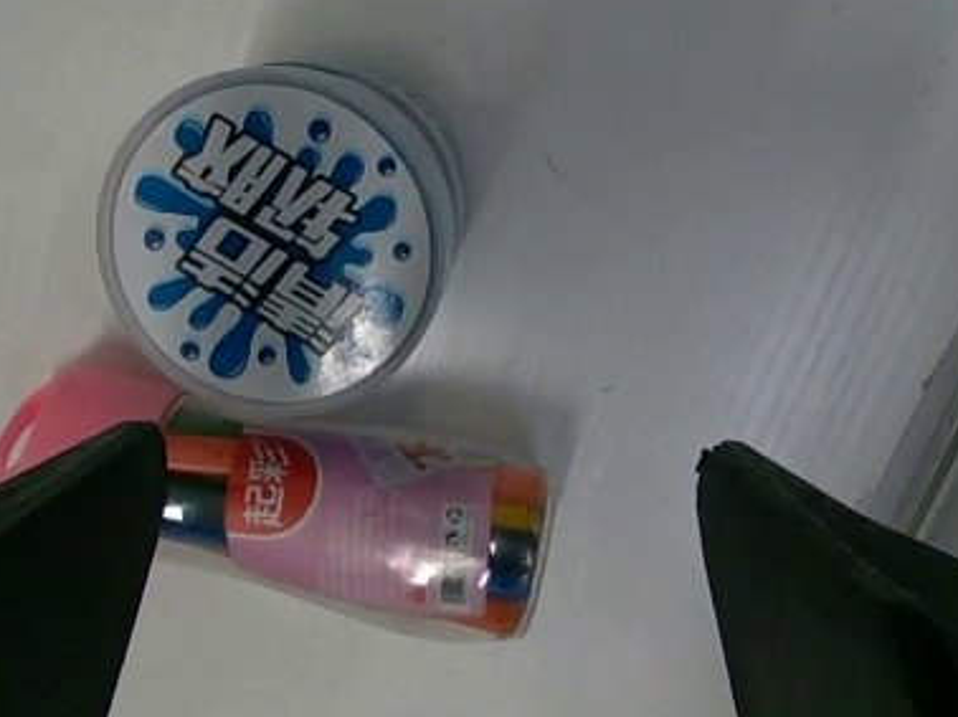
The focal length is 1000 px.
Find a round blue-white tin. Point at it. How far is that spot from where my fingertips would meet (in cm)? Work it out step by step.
Where the fingertips would meet: pixel (425, 455), depth ≈ 14.9 cm
Round blue-white tin: pixel (277, 231), depth ≈ 18.0 cm
Ahead = object depth - fingertip depth = 18.0 - 14.9 = 3.1 cm
Right of the fingertips ≈ -2.8 cm
Down from the fingertips ≈ -3.7 cm
Total distance = √(ahead² + right² + down²) = √(3.1² + (-2.8)² + (-3.7)²) = 5.6 cm
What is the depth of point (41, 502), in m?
0.110
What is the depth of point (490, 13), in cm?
23.0
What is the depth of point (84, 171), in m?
0.244
